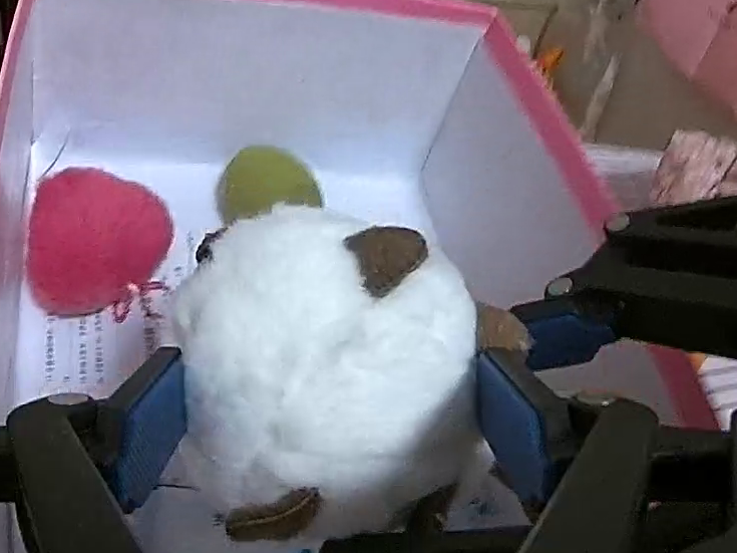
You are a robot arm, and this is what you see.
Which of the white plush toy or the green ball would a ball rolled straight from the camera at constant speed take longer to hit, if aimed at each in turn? The green ball
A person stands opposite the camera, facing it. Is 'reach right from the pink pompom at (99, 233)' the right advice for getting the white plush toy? No
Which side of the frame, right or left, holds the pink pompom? Left
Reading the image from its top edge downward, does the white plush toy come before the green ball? No
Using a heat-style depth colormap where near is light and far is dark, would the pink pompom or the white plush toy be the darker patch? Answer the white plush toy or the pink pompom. The pink pompom
